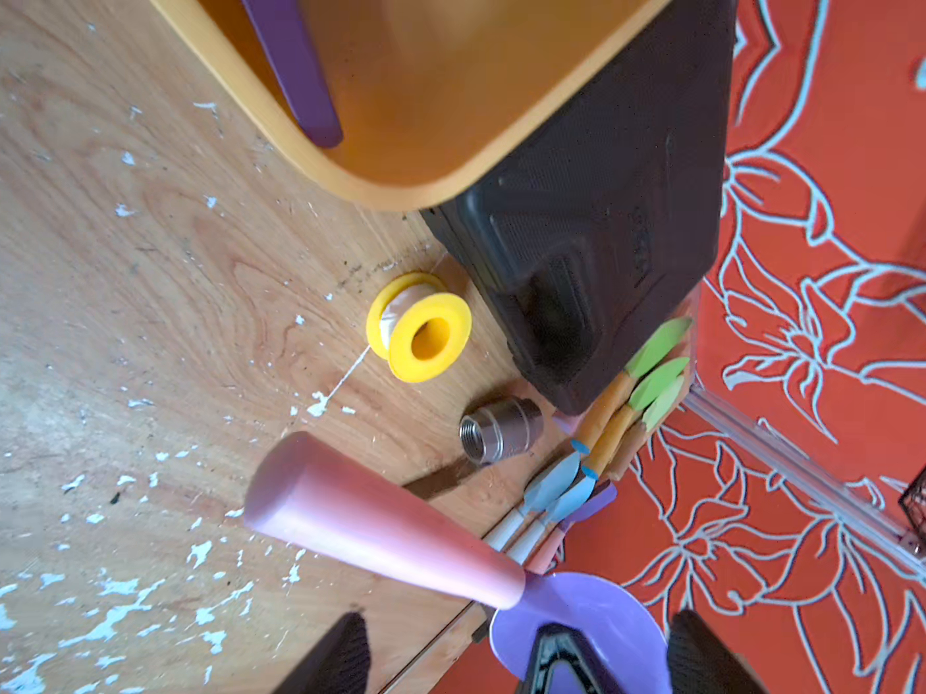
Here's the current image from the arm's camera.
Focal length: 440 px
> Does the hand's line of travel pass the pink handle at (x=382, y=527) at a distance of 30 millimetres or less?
Nope
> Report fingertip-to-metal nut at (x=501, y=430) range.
254 millimetres
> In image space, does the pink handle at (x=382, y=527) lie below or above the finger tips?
Above
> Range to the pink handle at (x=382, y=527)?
137 millimetres
